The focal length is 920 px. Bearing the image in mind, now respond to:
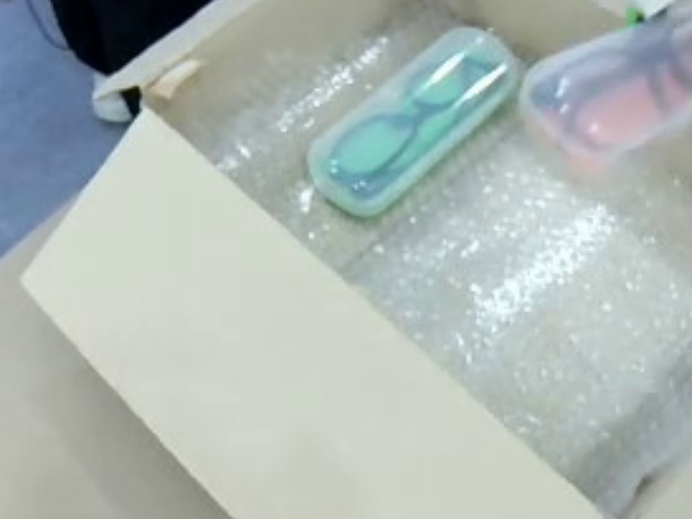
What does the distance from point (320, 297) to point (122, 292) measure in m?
0.120

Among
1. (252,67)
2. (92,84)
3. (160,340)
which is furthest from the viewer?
(92,84)

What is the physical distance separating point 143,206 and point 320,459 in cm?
17.7

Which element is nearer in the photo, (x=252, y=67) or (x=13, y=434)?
(x=13, y=434)

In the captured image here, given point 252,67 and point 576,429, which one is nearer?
point 576,429

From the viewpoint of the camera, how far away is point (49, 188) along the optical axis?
1712 millimetres

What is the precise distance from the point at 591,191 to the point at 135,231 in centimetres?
29.4

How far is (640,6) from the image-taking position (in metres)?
0.300

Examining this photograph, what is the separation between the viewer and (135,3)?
1.195m

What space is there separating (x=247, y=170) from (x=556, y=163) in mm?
204

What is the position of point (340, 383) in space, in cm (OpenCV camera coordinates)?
(-0.3, 6.1, 45.2)

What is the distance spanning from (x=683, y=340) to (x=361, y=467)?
23.0 cm

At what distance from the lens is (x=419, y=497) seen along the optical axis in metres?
0.428

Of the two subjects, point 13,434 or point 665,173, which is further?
point 665,173

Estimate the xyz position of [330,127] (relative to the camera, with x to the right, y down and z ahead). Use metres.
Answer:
(-0.010, -0.088, 0.612)

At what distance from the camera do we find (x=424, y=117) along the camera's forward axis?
59.2 cm

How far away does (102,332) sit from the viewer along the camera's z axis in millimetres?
506

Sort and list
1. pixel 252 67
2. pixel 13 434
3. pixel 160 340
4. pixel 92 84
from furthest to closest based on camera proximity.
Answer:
pixel 92 84 → pixel 252 67 → pixel 13 434 → pixel 160 340

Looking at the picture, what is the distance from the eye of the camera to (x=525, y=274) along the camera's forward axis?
56.5 centimetres

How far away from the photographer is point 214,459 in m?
0.468

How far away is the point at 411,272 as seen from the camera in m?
0.567

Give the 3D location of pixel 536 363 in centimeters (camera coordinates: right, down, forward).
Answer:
(11.3, 6.1, 53.7)

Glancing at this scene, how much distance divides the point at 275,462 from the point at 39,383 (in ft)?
0.622
